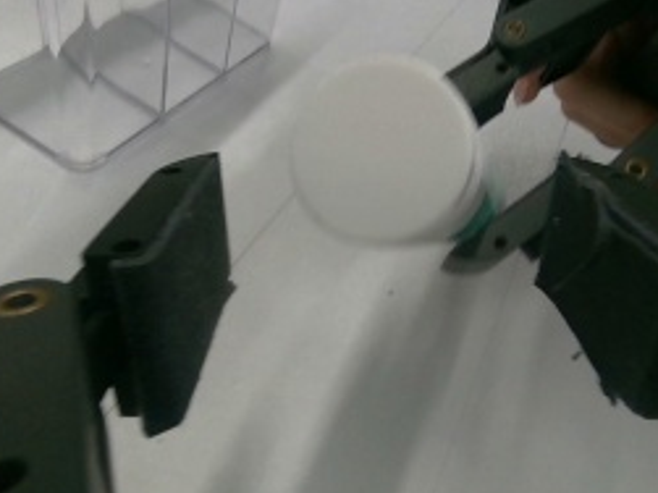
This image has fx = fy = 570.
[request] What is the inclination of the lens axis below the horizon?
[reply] About 49 deg.
